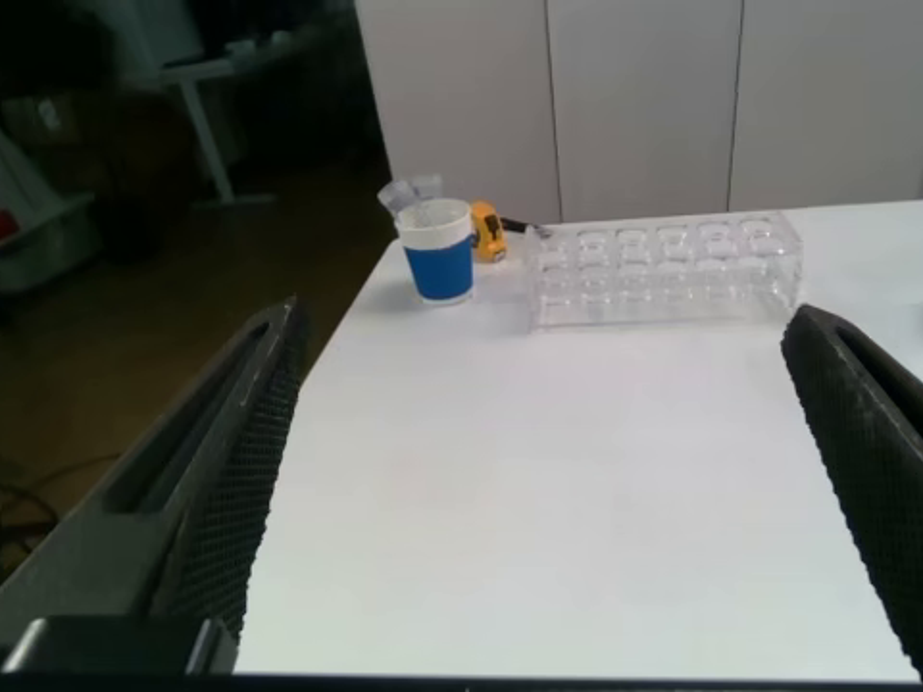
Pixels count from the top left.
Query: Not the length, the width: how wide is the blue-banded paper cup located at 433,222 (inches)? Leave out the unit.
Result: 2.5
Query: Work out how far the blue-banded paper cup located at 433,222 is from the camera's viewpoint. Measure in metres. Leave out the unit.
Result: 0.637
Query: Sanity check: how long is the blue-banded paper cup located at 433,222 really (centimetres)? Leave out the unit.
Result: 10.5
